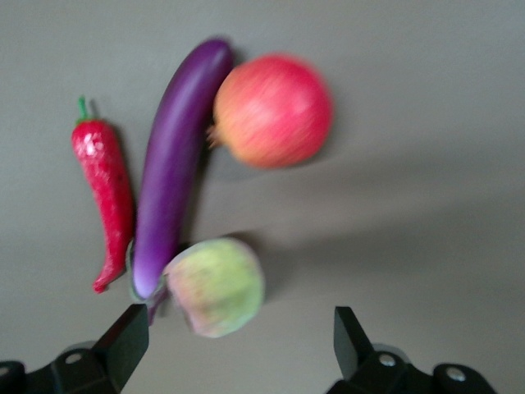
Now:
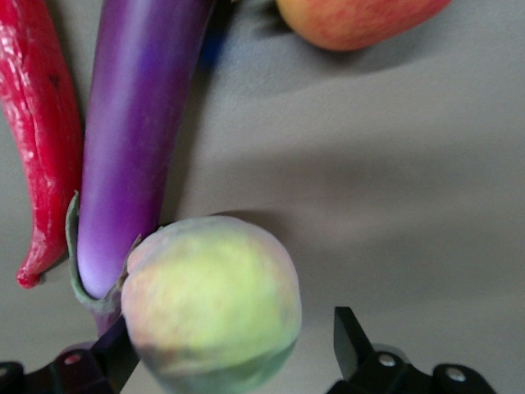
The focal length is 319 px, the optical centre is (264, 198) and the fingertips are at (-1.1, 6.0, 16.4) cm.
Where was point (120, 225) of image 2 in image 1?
[156, 258]
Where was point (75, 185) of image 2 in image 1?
[130, 234]
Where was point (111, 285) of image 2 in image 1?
[152, 290]
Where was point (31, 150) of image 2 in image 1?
[108, 218]
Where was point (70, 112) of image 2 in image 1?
[127, 195]
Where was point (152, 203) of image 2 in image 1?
[173, 245]
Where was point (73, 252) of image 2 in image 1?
[131, 272]
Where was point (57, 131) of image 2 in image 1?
[121, 207]
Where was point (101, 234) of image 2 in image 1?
[146, 262]
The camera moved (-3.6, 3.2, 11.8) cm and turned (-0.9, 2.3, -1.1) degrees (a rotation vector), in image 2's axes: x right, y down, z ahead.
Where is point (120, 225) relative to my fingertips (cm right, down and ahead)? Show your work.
Match in image 1: (156, 258)
Lens distortion: small
Corrected for the turn = (156, 258) rotated by (0.9, -2.3, 1.1) degrees = (141, 251)
Disparity in y = 251 - 225 = 26 px
Pixels from centre = 251 - 198 = 53 px
Depth = (focal length · move down - pixels from centre · move ahead) / disparity = (319 · 3.2 - 53 · 11.8) / 26 = (1020.8 - 625.4) / 26 = 395.4 / 26 = 15.2 cm
Right of the camera = (x - centre x) · depth / focal length = (120 - 264) · 15.2 / 319 = -6.9 cm
Down from the camera = (y - centre y) · depth / focal length = (225 - 198) · 15.2 / 319 = 1.3 cm
Offset = (right, down, depth) - fingertips = (-6.9, 1.3, 15.2) - (-1.1, 6.0, 16.4) = (-5.8, -4.7, -1.2) cm
Would the fingertips close on that exact spot? no
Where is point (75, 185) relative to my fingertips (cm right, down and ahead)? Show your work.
Match in image 1: (130, 234)
Lens distortion: small
Corrected for the turn = (130, 234) rotated by (0.9, -2.3, 1.1) degrees = (114, 227)
Disparity in y = 227 - 185 = 42 px
Pixels from centre = 227 - 198 = 29 px
Depth = (focal length · move down - pixels from centre · move ahead) / disparity = (319 · 3.2 - 29 · 11.8) / 42 = (1020.8 - 342.2) / 42 = 678.6 / 42 = 16.2 cm
Right of the camera = (x - centre x) · depth / focal length = (75 - 264) · 16.2 / 319 = -9.6 cm
Down from the camera = (y - centre y) · depth / focal length = (185 - 198) · 16.2 / 319 = -0.7 cm
Offset = (right, down, depth) - fingertips = (-9.6, -0.7, 16.2) - (-1.1, 6.0, 16.4) = (-8.5, -6.7, -0.2) cm
Would the fingertips close on that exact spot? no
